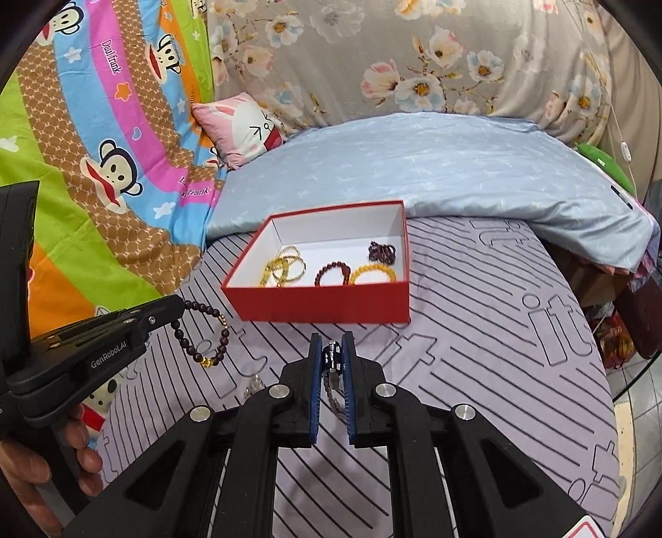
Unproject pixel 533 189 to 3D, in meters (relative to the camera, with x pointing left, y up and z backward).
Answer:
(-0.416, 0.184, -0.387)

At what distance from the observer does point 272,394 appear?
0.236 ft

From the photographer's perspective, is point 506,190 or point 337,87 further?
point 337,87

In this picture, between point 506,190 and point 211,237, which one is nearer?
point 506,190

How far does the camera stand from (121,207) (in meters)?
0.423

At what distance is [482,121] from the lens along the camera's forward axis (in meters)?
0.804

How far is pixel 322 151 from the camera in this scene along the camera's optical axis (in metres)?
0.779

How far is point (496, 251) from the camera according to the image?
0.328 meters

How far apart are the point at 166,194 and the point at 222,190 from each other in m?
0.193

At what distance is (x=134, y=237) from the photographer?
0.439 metres

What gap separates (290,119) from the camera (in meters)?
1.045

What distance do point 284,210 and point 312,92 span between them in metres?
0.813

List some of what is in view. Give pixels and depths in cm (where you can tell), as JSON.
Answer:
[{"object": "dark bead bracelet", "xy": [207, 330]}, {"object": "red box", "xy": [323, 305], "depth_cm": 28.4}, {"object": "silver metal bracelet", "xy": [332, 364]}]

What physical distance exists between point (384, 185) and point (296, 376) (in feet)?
1.563

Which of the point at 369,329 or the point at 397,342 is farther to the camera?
the point at 369,329

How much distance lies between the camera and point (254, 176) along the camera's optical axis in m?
0.737

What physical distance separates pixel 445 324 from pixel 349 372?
22.0 centimetres

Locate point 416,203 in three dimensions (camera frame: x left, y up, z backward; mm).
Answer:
(-145, 130, -417)
